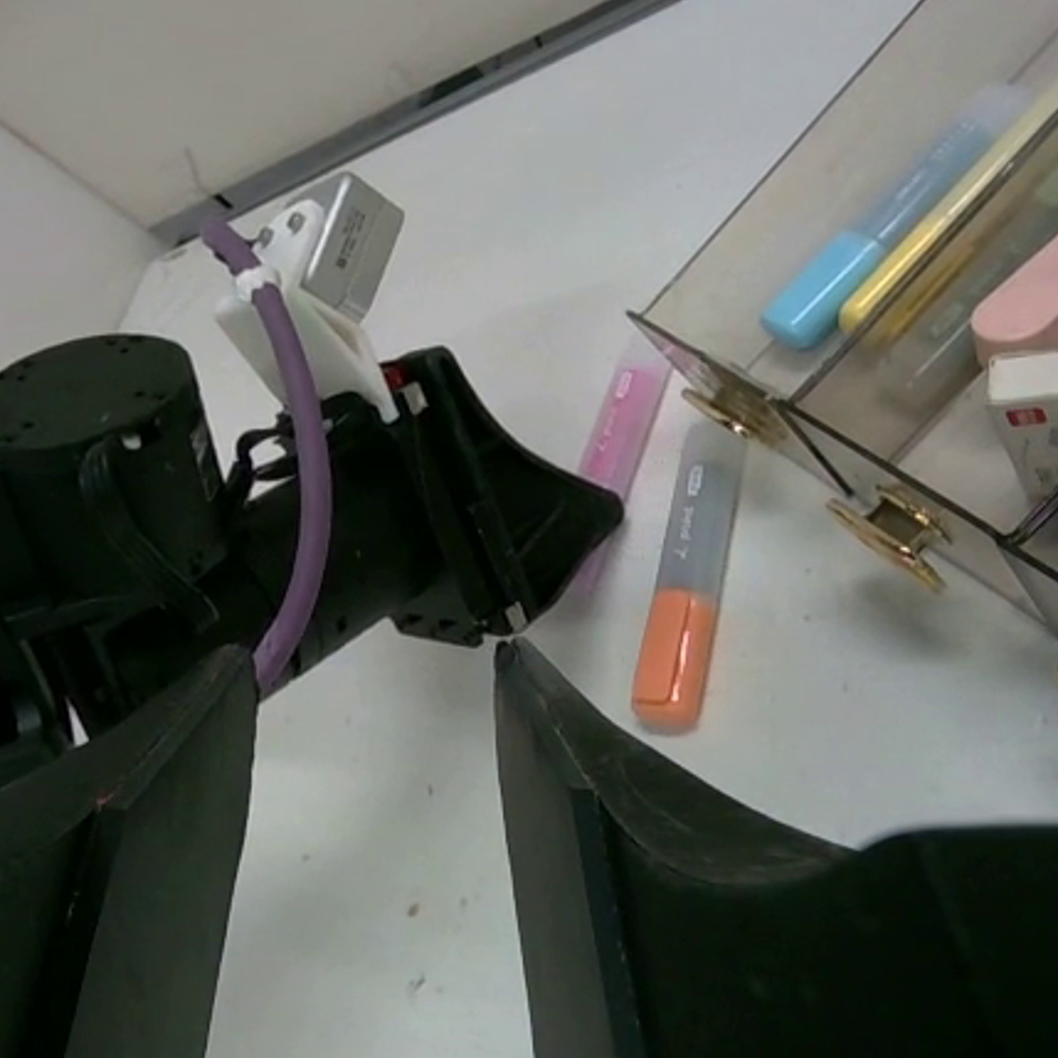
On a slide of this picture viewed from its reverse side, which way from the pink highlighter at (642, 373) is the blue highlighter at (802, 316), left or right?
Left.
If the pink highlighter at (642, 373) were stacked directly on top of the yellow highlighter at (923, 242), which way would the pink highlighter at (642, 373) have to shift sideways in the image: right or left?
Right.
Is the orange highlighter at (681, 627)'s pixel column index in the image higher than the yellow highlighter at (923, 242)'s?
No.
